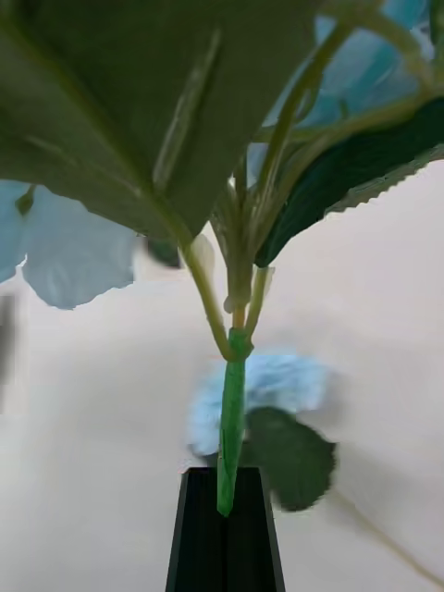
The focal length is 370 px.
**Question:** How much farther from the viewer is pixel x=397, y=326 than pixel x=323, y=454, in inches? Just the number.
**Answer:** 2.8

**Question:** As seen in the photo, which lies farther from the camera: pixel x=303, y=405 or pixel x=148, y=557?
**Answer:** pixel x=148, y=557

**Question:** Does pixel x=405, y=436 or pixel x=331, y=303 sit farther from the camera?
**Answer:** pixel x=331, y=303

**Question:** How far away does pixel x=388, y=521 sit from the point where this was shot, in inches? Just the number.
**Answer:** 13.1

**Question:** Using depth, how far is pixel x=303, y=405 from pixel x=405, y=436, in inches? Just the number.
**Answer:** 3.8

